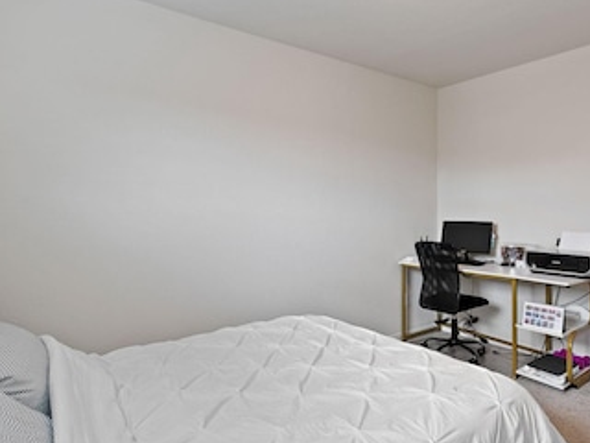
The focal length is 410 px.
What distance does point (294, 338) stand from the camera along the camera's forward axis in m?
2.26

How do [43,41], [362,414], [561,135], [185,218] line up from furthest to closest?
[561,135] > [185,218] > [43,41] > [362,414]

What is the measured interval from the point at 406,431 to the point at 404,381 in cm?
35

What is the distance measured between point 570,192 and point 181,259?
9.90 feet

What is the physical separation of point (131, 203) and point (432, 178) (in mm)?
2927

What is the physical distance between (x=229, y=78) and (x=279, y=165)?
71cm

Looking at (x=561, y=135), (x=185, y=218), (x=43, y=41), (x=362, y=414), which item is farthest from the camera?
(x=561, y=135)

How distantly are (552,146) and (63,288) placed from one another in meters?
3.67

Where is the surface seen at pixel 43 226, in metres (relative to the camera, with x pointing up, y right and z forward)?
(-0.02, -1.34, 2.24)

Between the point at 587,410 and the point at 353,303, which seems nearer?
the point at 587,410

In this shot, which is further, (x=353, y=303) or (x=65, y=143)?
(x=353, y=303)

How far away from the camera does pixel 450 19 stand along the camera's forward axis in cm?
265

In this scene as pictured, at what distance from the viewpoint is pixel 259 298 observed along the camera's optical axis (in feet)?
9.84

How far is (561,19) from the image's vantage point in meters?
2.60

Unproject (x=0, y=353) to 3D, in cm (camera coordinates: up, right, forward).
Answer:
(-46, -102, 149)

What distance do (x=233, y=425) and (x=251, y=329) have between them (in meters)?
1.01

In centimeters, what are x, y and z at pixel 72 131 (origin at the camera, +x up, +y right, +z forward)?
(50, -122, 230)

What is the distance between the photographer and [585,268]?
282 centimetres

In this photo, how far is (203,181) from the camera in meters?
2.74

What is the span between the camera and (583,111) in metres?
3.08

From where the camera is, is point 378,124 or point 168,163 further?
point 378,124

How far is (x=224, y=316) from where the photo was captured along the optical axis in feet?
9.33

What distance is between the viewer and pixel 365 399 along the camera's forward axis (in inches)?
60.9
